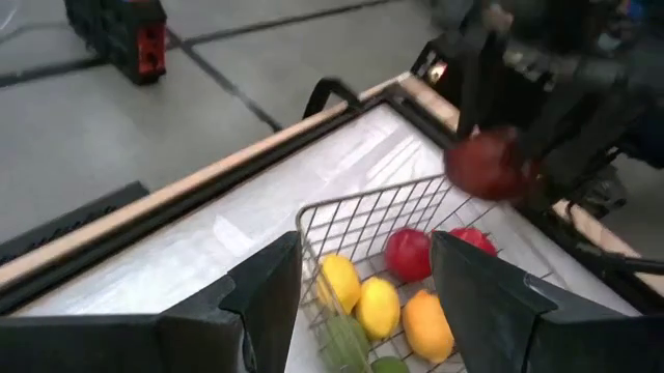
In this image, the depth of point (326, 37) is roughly 2697 mm.
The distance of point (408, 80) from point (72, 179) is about 1239 mm.
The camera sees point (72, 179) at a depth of 1223 mm.
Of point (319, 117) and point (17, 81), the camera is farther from point (17, 81).
